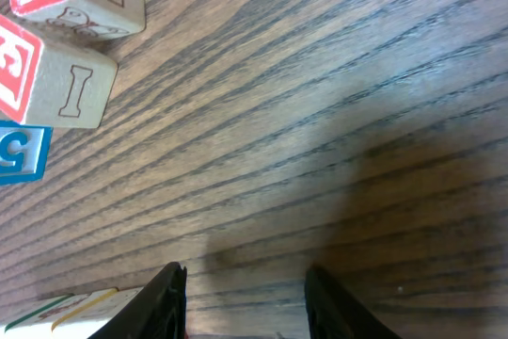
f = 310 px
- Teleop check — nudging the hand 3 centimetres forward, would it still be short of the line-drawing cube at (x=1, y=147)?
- Yep.
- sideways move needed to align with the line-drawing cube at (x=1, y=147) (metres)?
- To be in line with the line-drawing cube at (x=1, y=147), the fingertips should slide 0.105 metres left.
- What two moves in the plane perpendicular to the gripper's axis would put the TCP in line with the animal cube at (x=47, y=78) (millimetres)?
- Aligning the claw with the animal cube at (x=47, y=78) in the gripper's frame takes 70 millimetres left and 56 millimetres up.
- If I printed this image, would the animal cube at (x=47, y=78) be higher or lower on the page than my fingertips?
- In the image, the animal cube at (x=47, y=78) appears higher than the fingertips.
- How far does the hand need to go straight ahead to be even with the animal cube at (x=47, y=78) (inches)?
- The forward offset of the animal cube at (x=47, y=78) from the gripper's fingertips along the gripper's pointing direction is 1.3 inches.
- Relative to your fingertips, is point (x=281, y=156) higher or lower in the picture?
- Point (x=281, y=156) is higher in the picture.
